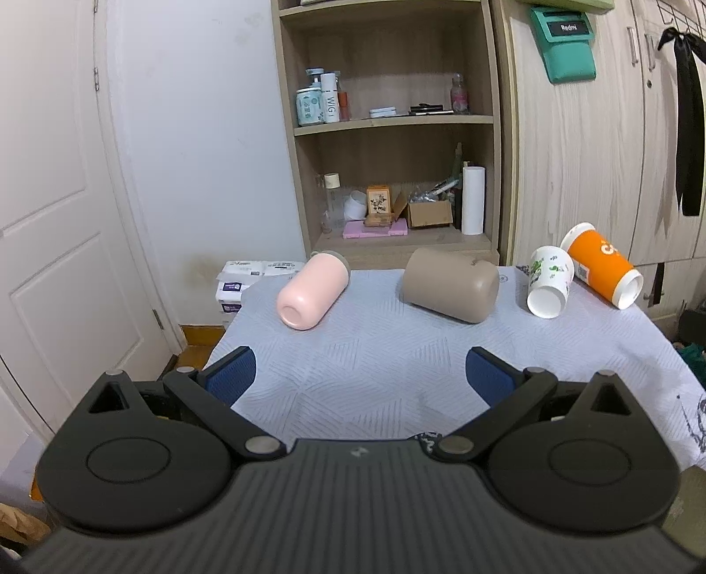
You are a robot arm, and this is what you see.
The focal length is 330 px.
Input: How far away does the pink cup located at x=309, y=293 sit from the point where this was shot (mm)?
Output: 386 millimeters
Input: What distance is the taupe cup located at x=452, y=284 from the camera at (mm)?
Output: 363 millimeters
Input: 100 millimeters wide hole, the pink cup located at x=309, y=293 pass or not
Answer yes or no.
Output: yes
